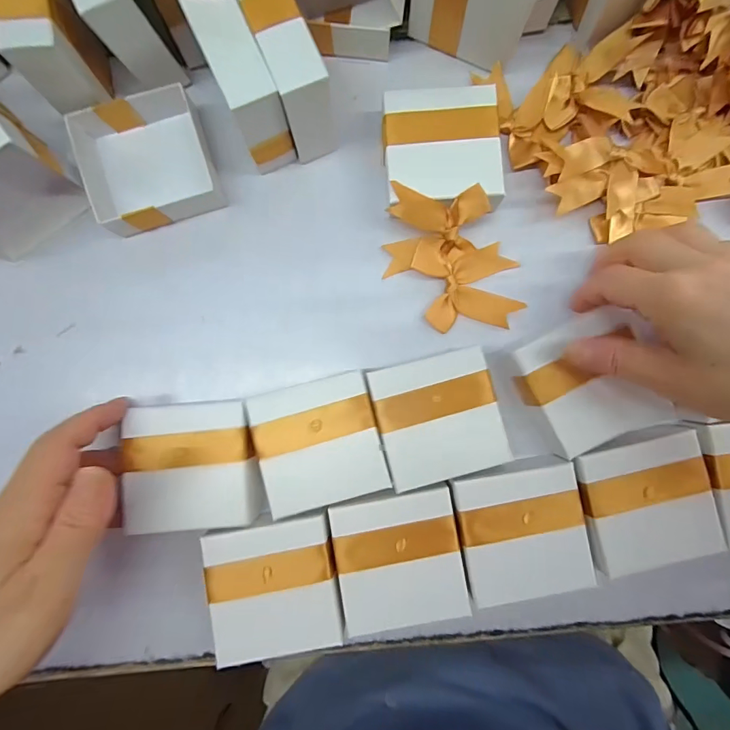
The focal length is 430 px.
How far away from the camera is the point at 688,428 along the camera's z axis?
0.808 ft

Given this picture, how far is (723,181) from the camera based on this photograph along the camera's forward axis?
0.257 m

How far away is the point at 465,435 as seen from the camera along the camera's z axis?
0.249 m

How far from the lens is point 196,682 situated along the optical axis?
66.4cm

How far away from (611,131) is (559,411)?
7.48 inches

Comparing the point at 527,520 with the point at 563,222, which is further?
the point at 563,222

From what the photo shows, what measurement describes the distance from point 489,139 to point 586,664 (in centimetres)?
36.4

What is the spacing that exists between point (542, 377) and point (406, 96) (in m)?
0.188

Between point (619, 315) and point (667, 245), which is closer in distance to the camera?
point (667, 245)

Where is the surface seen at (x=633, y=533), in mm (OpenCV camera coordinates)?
(153, 96, 246)

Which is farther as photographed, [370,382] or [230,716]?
[230,716]

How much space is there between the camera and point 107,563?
0.907 ft

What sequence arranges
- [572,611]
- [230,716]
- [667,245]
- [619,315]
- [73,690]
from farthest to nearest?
1. [73,690]
2. [230,716]
3. [572,611]
4. [619,315]
5. [667,245]

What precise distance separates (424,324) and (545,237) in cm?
10.0

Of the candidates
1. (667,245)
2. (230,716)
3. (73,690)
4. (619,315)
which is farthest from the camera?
(73,690)

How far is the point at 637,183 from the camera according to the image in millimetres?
256

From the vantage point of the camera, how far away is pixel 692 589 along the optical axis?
26.8 cm

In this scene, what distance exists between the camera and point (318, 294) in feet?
0.915

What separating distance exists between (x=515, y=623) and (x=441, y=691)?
0.248ft

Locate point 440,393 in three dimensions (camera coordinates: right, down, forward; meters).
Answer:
(0.044, 0.016, 0.250)

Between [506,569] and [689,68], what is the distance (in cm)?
32.6

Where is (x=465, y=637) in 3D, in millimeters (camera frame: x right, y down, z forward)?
(62, 166, 271)

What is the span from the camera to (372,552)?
25.3cm
